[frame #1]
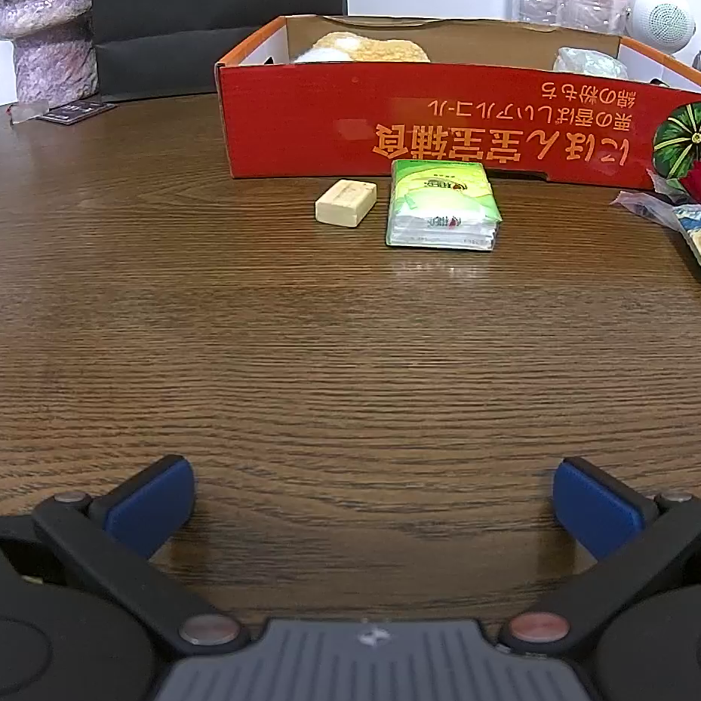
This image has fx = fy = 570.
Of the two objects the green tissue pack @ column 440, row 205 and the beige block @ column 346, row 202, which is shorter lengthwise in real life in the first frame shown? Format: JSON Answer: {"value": "beige block"}
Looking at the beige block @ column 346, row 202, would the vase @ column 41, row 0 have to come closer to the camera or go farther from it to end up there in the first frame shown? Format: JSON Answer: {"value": "closer"}
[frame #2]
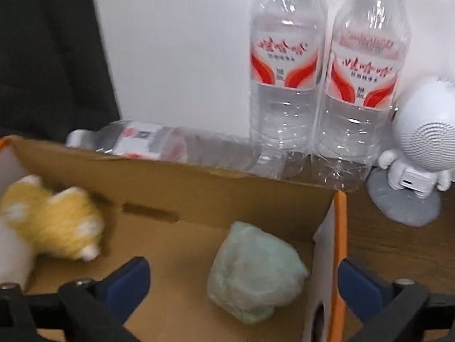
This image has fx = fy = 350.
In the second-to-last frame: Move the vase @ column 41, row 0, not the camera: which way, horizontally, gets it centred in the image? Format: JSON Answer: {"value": "right"}
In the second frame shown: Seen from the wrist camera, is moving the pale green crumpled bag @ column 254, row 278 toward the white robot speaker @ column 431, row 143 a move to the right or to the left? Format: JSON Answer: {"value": "right"}
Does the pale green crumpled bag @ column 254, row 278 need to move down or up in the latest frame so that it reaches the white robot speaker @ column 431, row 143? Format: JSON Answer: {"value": "up"}
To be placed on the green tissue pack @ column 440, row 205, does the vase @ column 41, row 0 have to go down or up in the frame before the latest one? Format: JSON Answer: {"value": "down"}
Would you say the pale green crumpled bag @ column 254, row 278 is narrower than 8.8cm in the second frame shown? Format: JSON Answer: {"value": true}
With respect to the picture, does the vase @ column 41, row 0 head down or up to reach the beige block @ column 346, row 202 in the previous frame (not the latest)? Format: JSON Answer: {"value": "down"}
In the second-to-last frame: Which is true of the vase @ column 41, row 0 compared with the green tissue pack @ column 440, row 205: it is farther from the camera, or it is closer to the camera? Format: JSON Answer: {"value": "farther"}
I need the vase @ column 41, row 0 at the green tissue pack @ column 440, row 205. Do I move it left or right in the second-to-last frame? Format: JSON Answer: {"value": "right"}
